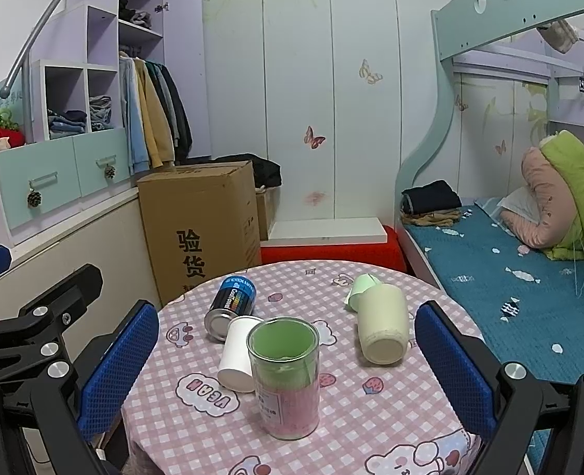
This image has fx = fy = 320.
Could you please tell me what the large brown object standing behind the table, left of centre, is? A cardboard box
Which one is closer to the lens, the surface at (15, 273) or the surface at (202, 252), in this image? the surface at (15, 273)
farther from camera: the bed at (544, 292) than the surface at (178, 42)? nope
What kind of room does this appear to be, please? A bedroom or dormitory room
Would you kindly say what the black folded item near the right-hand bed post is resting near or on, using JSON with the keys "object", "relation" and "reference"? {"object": "black folded item", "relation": "on", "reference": "bed"}
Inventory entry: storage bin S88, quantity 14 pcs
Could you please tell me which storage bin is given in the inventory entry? S88
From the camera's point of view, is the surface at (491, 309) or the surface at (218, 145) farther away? the surface at (218, 145)
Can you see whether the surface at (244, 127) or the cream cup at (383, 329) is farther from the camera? the surface at (244, 127)
